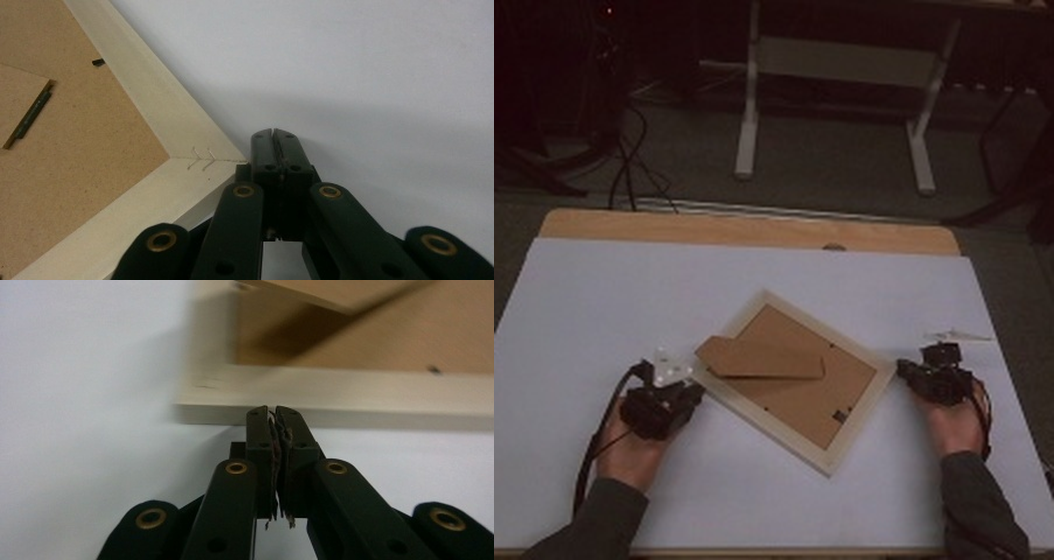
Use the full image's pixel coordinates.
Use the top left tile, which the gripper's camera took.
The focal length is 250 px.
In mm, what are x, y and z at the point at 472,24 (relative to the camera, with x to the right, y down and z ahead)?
(116, -59, 130)

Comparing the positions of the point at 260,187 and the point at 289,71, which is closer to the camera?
the point at 260,187

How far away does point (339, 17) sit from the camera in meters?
0.146

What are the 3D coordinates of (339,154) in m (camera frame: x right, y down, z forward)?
(0.041, 0.007, 0.111)

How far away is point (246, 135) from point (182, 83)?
53mm

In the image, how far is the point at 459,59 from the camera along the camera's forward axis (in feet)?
0.401

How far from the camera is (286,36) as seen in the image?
0.146m

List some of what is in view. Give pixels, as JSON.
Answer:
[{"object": "small dark clip", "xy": [99, 62]}]

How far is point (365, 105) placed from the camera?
4.70 inches

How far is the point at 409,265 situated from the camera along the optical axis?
4.7 centimetres

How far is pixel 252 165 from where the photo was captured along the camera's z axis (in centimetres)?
8.0

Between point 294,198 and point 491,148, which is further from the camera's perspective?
point 491,148

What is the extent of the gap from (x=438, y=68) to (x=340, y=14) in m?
0.060

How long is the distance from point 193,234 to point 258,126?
0.071m

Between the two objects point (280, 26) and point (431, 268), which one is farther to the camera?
point (280, 26)

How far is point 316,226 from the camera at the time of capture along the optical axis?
0.066 metres

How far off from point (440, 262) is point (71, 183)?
135mm

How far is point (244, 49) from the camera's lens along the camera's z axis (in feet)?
0.480
